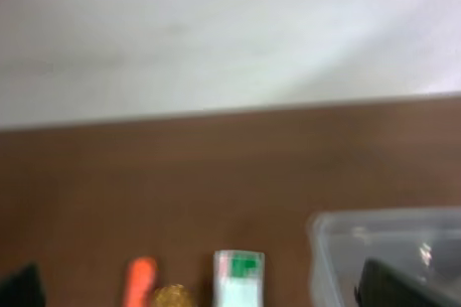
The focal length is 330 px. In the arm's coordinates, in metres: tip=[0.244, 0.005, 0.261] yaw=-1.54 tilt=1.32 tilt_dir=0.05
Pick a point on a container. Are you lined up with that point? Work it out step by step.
Container: pixel (455, 247)
Where the gripper would land if lowered vertically: below the image
Error right in the image ≈ 0.251 m
Error up in the image ≈ 0.155 m
Image right, in the arm's axes = (cos(yaw), sin(yaw)) = (cos(-1.54), sin(-1.54)) = (0.031, -1.000)
Image up, in the arm's axes = (-sin(yaw), cos(yaw)) = (1.000, 0.031)
Move = error right × image right + error up × image up = 0.251 × (0.031, -1.000) + 0.155 × (1.000, 0.031) = (0.163, -0.246) m
Goal = tip + move = (0.244, 0.005) + (0.163, -0.246) = (0.407, -0.241) m
Length of the move = √(0.163² + (-0.246)²) = 0.295 m
Lined up (within 0.02 m)? 0.295 ≥ 0.02, so no
